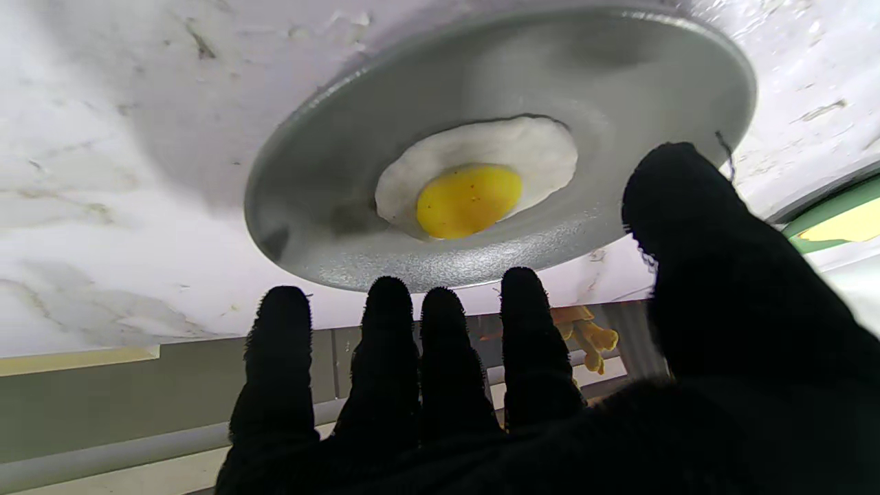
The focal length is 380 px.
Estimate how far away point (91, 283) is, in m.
0.172
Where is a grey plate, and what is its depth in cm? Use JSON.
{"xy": [634, 74], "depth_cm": 11.4}
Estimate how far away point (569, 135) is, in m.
0.135
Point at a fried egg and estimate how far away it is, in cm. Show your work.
Location: (484, 169)
Endpoints: (377, 209), (574, 144)
Span in pixels = √((574 - 377)² + (209 - 144)²) = 207 px
Actual span ≈ 7.9 cm
Depth = focal length × actual span / span in pixels = 380 × 7.9 / 207 = 14.5 cm
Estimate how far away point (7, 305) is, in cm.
17.4
